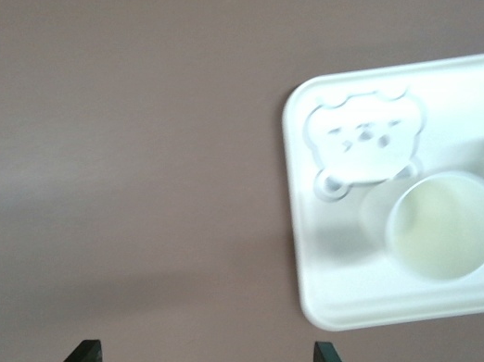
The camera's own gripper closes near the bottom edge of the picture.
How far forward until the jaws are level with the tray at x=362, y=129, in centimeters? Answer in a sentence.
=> Along the gripper's pointing direction, the tray at x=362, y=129 lies ahead of the fingertips by 15.4 centimeters.
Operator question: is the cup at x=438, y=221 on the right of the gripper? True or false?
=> True.
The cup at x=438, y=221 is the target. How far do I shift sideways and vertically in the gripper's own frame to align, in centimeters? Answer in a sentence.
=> The in-plane displacement from the gripper axis to the cup at x=438, y=221 amounts to 19.5 centimeters right and 5.2 centimeters up.
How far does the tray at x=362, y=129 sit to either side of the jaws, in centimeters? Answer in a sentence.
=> Laterally, the tray at x=362, y=129 lies away from the gripper tips by 12.3 centimeters right.
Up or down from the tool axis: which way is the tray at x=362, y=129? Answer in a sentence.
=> For pointing at the tray at x=362, y=129, the required vertical shift in the tool frame is up.
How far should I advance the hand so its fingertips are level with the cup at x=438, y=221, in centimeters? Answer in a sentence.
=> To be level with the cup at x=438, y=221, the gripper must still advance 15.8 centimeters.
